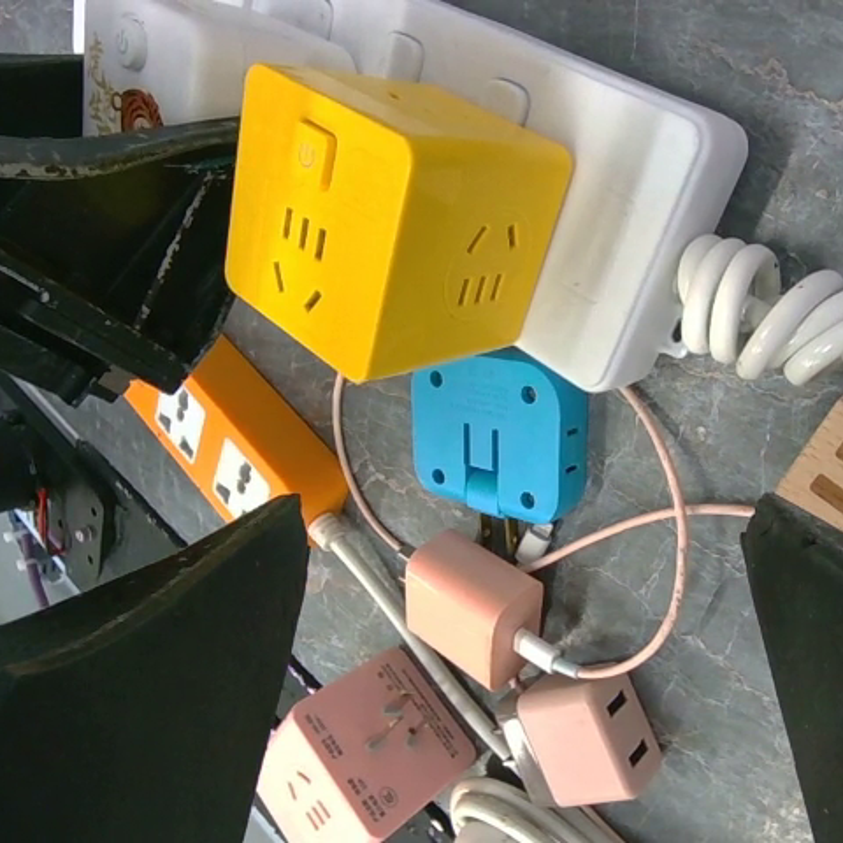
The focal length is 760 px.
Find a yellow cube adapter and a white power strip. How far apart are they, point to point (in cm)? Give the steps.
Yellow cube adapter: pixel (399, 188), depth ≈ 15.8 cm
White power strip: pixel (659, 150), depth ≈ 18.5 cm
Gap across the image ≈ 6.1 cm
Depth gap = 18.5 - 15.8 = 2.7 cm
Total distance = √(gap across the image² + depth gap²) = √(6.1² + 2.7²) = 6.7 cm
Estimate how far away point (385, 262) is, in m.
0.17
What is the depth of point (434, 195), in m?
0.17
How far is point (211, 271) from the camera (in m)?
0.21
